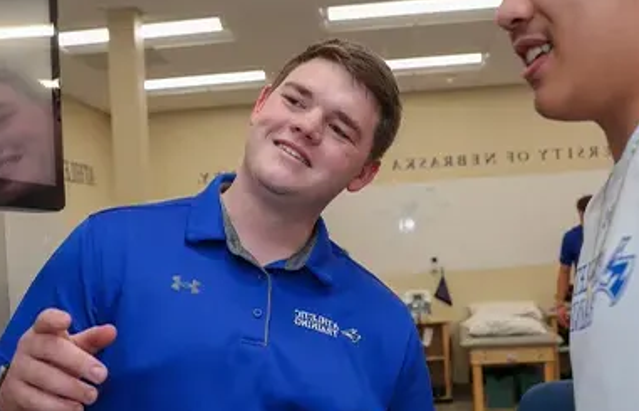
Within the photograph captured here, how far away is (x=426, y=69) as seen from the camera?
673cm

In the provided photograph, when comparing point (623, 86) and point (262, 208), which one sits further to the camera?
point (262, 208)

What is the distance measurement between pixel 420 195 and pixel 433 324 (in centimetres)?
116

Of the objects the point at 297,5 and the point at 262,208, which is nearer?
the point at 262,208

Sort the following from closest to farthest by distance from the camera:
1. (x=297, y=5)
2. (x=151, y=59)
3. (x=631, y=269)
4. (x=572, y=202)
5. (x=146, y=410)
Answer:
(x=631, y=269) → (x=146, y=410) → (x=297, y=5) → (x=151, y=59) → (x=572, y=202)

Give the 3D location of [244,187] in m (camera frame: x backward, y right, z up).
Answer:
(-1.33, -0.12, 0.03)

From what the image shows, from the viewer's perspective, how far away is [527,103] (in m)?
7.55

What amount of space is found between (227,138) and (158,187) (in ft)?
2.64

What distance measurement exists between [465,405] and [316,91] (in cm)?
585

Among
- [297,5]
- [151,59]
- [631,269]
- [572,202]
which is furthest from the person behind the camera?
[572,202]

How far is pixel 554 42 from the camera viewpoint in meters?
0.86

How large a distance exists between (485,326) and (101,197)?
358 cm

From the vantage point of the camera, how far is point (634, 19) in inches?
32.2

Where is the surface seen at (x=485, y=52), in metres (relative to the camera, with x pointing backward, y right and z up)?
(-6.31, 1.22, 1.12)

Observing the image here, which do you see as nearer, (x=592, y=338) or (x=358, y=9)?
(x=592, y=338)

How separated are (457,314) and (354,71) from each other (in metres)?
6.26

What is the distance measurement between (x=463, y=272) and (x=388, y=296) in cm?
612

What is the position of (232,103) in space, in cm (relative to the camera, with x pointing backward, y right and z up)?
(-768, -79, 92)

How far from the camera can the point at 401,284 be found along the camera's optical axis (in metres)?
7.41

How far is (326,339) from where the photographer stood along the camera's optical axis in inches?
49.2

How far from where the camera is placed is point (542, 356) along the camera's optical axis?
580 cm

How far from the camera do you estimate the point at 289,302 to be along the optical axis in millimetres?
1260

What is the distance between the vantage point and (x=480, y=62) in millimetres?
6651
